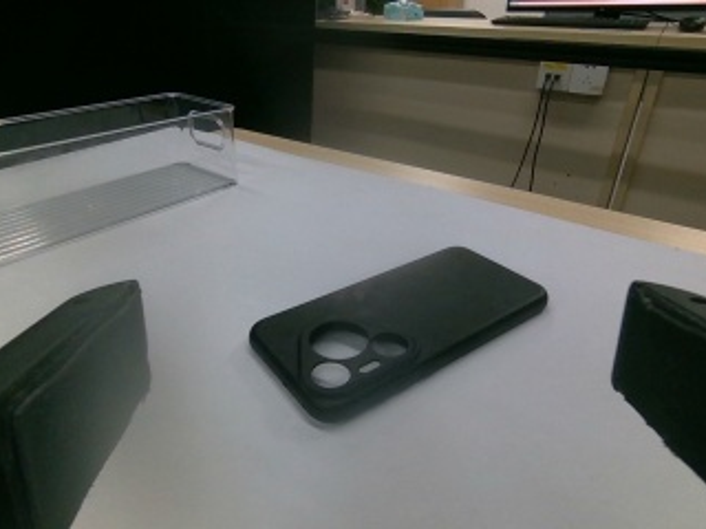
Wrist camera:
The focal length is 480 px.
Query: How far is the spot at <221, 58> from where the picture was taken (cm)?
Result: Approximately 118.1 cm.
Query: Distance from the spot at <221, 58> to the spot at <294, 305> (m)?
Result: They're about 1.084 m apart.
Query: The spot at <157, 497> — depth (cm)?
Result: The camera is 17.6 cm from the spot at <157, 497>.
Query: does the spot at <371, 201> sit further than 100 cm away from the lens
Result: No.
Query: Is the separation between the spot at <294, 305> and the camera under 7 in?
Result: No.
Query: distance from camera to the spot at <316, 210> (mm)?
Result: Maybe 408 mm.
